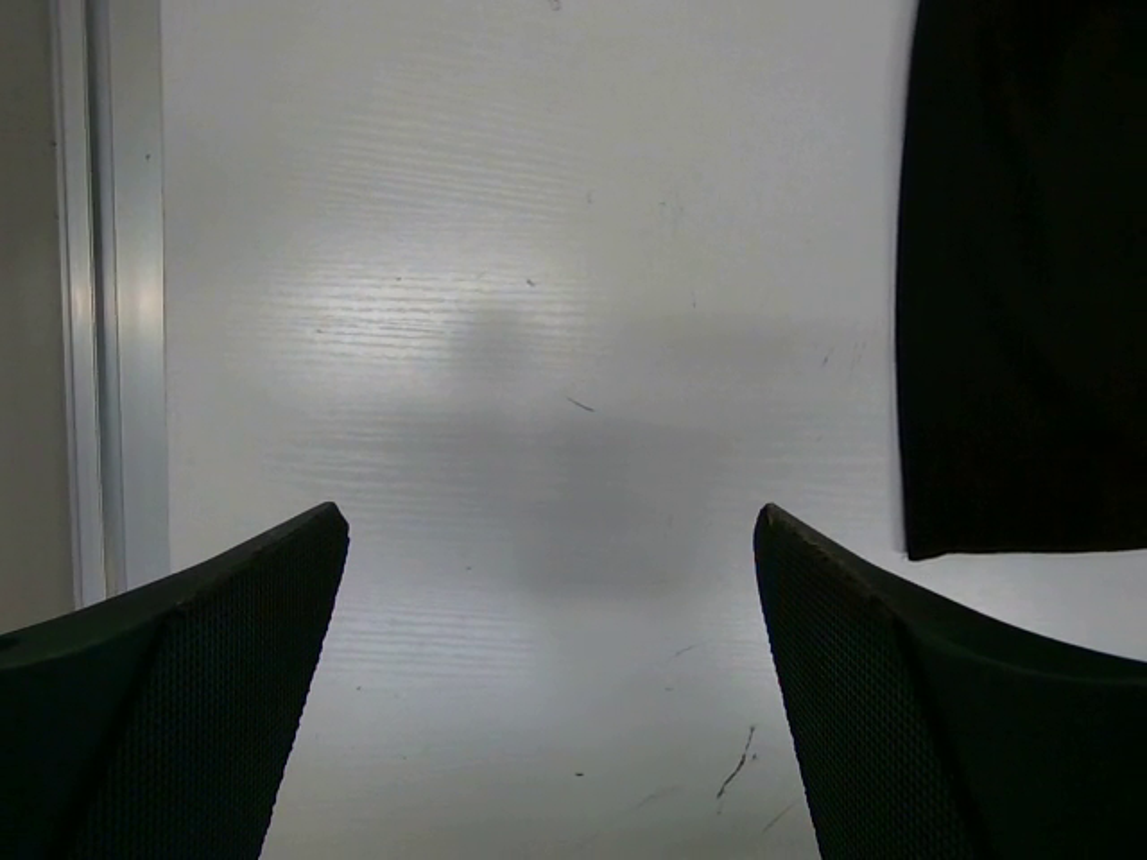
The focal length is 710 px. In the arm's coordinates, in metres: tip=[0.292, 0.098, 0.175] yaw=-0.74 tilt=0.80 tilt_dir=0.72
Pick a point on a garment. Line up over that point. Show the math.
Garment: at (1022, 255)
Where the gripper would land: (518, 441)
Error right in the image ~ 0.236 m
Error up in the image ~ 0.088 m
Image right, in the arm's axes = (cos(yaw), sin(yaw)) = (cos(-0.74), sin(-0.74)) = (0.738, -0.674)
Image up, in the arm's axes = (-sin(yaw), cos(yaw)) = (0.674, 0.738)
Move = error right * image right + error up * image up = 0.236 * (0.738, -0.674) + 0.088 * (0.674, 0.738) = (0.233, -0.094) m
Target = tip + move = (0.292, 0.098) + (0.233, -0.094) = (0.525, 0.004) m
Distance to move = sqrt(0.233**2 + (-0.094)**2) = 0.251 m
Lined up before moving (within 0.02 m)? 0.251 >= 0.02, so no
